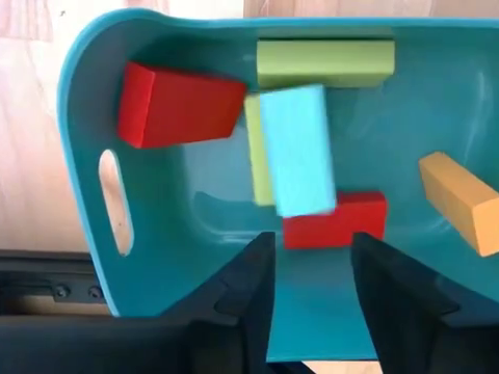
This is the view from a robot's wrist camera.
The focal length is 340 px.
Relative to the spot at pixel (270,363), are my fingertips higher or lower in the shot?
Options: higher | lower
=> higher
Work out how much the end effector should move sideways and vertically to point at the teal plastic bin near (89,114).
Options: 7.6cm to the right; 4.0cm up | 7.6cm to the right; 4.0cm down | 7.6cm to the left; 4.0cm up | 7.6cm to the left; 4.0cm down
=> 7.6cm to the left; 4.0cm up
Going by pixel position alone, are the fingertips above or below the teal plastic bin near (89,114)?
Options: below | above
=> below
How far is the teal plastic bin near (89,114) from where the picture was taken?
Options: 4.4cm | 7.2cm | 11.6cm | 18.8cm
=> 11.6cm
